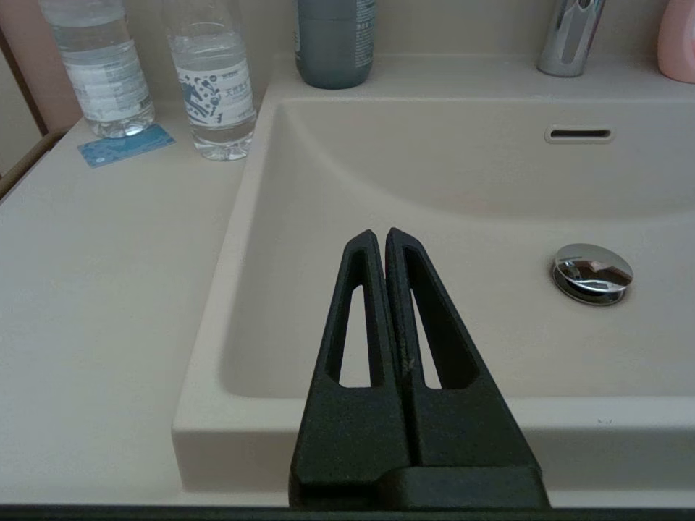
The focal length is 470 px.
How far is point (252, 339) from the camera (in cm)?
24.9
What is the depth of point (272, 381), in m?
0.27
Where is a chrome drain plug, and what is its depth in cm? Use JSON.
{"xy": [591, 273], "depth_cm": 40.8}
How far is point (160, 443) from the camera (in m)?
0.24
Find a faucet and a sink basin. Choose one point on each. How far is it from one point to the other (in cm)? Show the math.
Faucet: at (562, 64), depth: about 45.4 cm
Sink basin: at (649, 382), depth: about 33.9 cm
Offset in the image plane: about 28.3 cm
Depth offset = 45.4 - 33.9 = 11.5 cm
Straight-line distance = sqrt(offset in the image plane^2 + depth offset^2) = sqrt(28.3^2 + 11.5^2) = 30.5 cm
